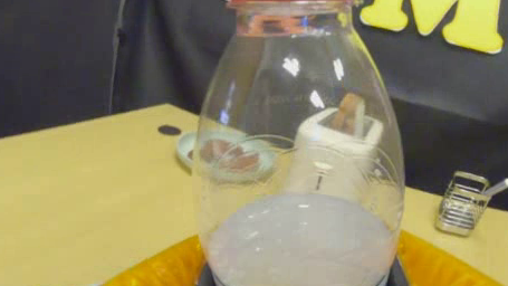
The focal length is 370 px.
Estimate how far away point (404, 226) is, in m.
0.59
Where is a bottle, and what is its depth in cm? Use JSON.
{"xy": [297, 158], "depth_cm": 8.7}
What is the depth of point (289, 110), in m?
0.09
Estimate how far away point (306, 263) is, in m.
0.09
